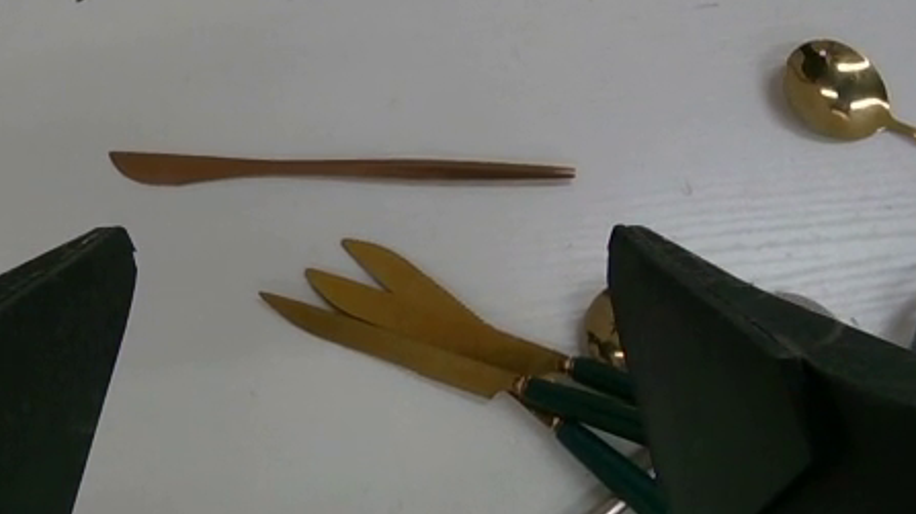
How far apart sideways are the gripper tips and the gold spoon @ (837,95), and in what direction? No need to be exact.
7 inches to the right

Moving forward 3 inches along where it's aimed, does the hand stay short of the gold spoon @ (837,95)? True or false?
true

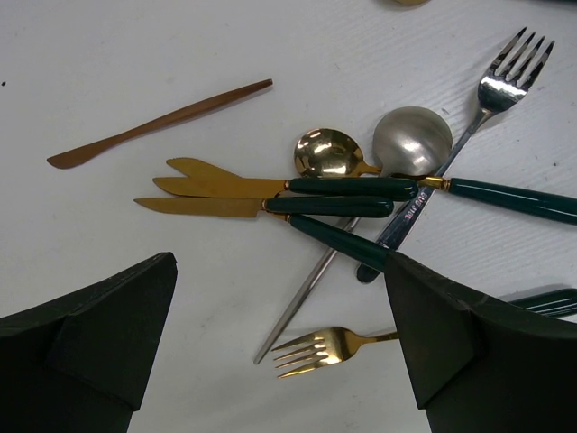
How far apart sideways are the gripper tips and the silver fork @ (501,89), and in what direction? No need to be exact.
5 inches to the right

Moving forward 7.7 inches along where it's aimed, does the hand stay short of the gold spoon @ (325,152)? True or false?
false

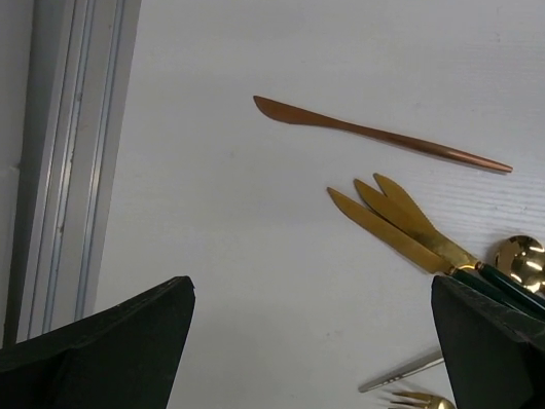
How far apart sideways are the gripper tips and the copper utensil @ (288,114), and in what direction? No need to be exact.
1 inch to the left

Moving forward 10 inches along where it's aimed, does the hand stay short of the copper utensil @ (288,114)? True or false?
false

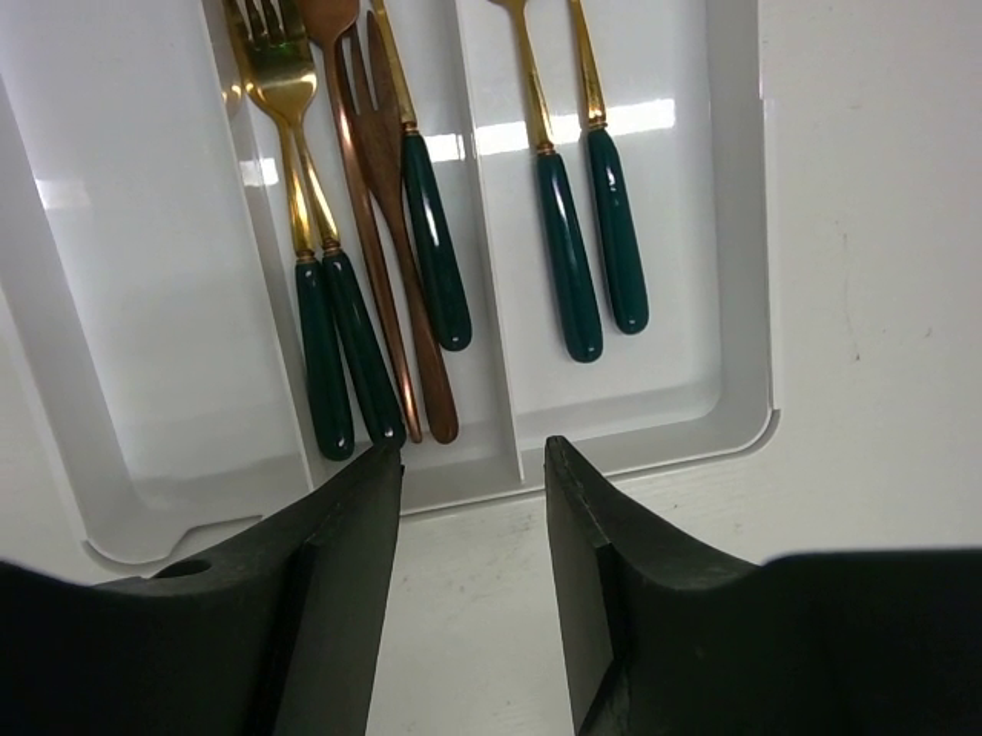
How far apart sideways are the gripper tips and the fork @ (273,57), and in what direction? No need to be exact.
3 inches to the left

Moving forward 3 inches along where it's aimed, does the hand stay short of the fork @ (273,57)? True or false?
true

